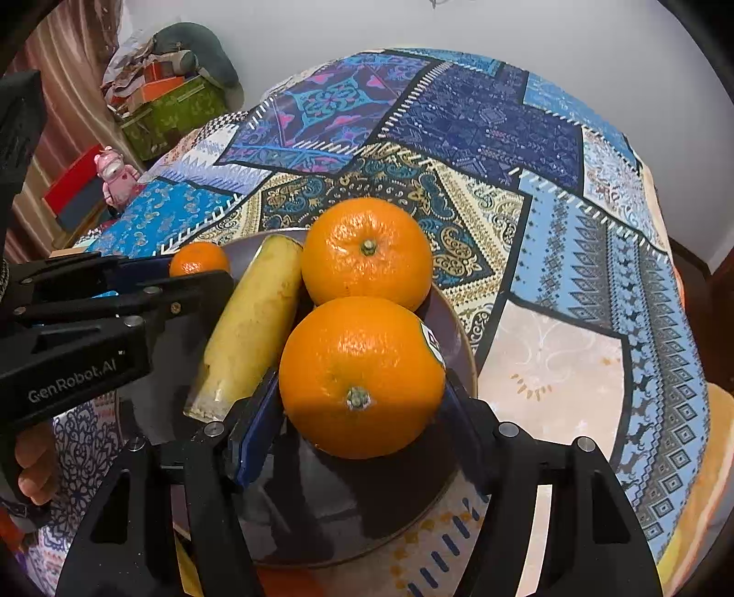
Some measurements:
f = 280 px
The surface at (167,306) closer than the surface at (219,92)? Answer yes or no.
yes

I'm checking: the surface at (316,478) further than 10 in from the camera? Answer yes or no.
no

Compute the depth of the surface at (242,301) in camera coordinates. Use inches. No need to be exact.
5 in.

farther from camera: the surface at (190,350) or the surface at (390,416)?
The more distant is the surface at (190,350).

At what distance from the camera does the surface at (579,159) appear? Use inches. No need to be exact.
Roughly 8 in.

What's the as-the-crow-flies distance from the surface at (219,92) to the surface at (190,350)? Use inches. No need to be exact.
Roughly 63 in.

